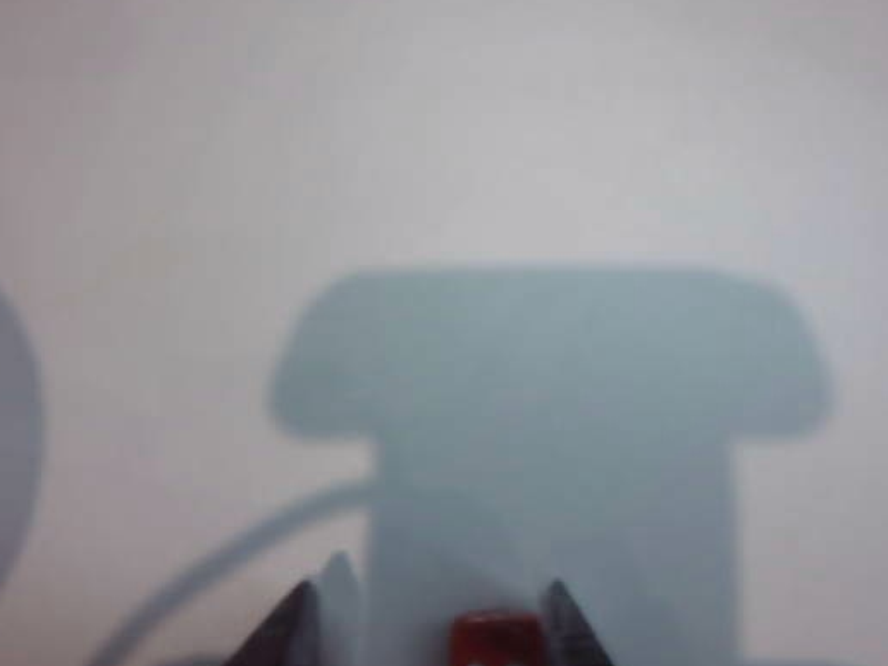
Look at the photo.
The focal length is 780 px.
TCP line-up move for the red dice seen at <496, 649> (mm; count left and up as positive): -8, -17
